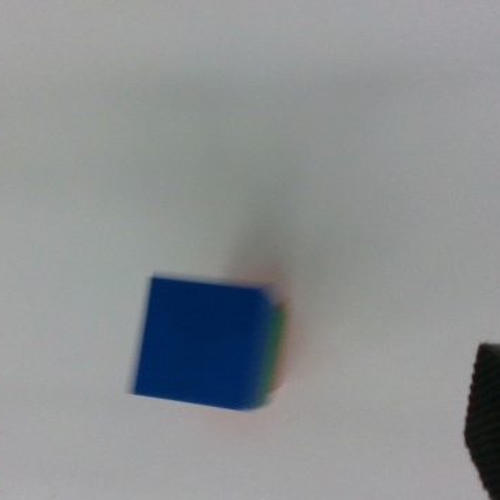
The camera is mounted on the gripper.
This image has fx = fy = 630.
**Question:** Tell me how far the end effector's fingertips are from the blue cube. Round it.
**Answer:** about 0.16 m

